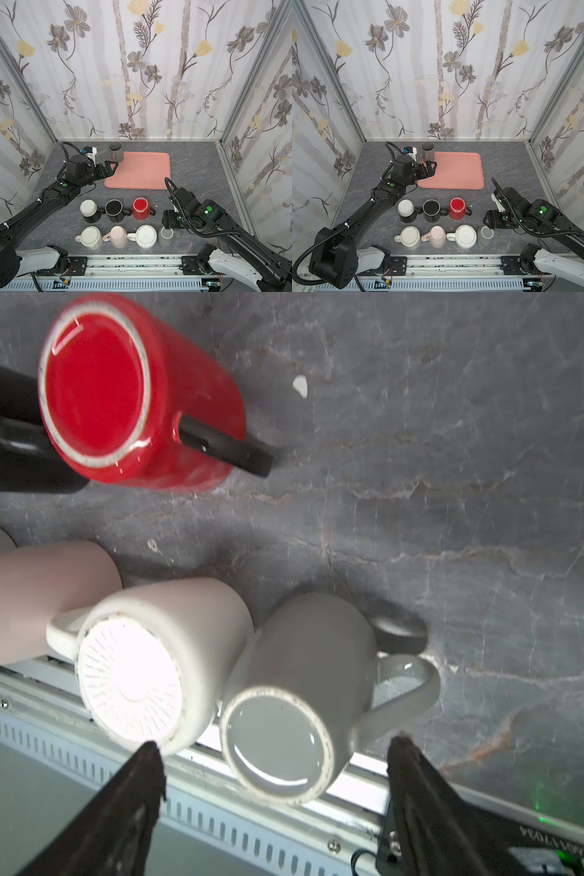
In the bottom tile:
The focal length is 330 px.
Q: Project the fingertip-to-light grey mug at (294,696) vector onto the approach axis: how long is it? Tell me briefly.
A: About 0.038m.
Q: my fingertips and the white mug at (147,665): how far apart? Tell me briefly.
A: It's 0.105m.
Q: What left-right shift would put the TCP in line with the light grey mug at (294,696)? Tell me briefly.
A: About 0.010m right.
